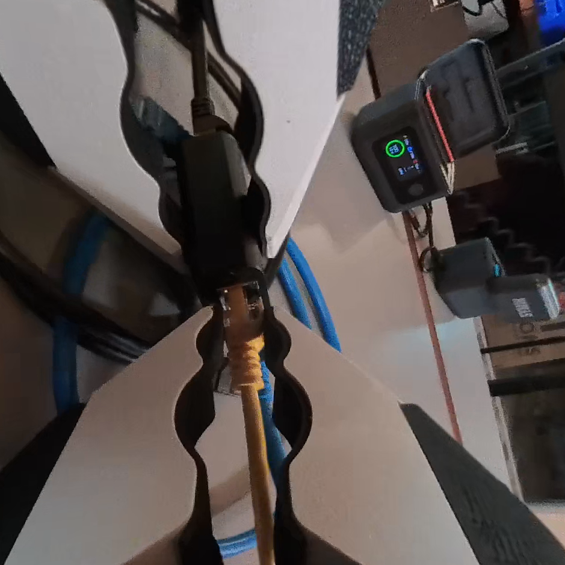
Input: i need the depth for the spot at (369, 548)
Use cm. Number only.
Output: 6.4
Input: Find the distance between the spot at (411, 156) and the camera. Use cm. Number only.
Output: 36.4
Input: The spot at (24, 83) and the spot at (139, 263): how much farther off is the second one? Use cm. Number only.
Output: 6.7
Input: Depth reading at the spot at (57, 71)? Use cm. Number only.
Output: 10.0
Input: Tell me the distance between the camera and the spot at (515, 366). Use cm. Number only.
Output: 379.4
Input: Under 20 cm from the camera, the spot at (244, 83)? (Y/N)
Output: Y.
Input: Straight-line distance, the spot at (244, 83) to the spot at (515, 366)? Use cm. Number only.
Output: 413.6
